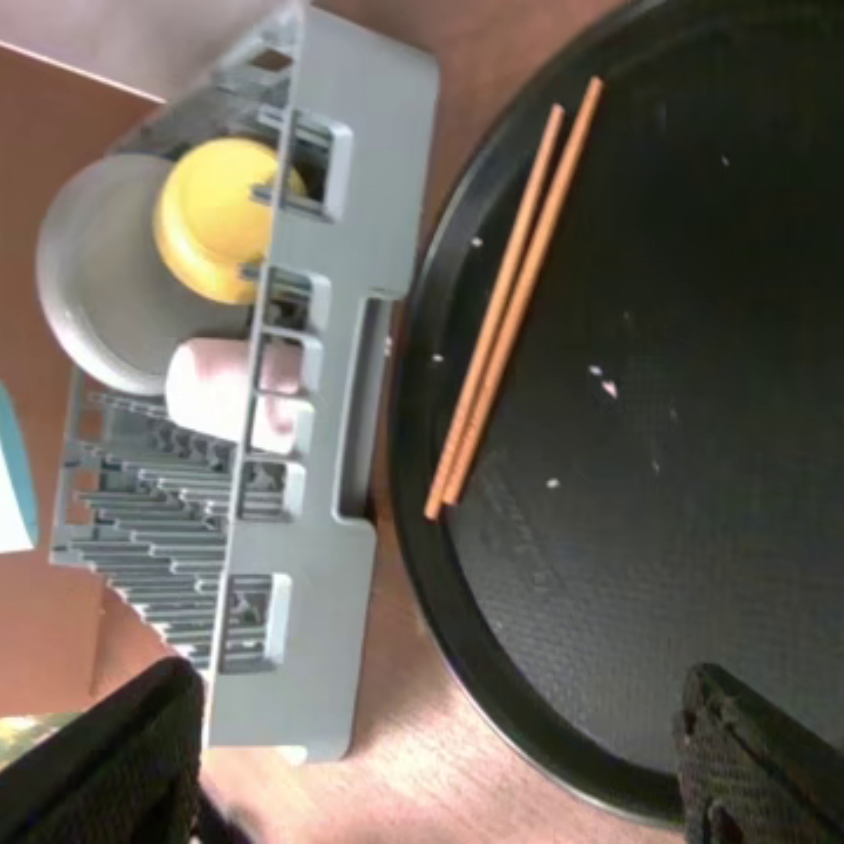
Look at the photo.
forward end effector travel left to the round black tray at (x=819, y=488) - 0.174m
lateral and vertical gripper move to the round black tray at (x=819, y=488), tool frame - 0.141m right; 0.068m down
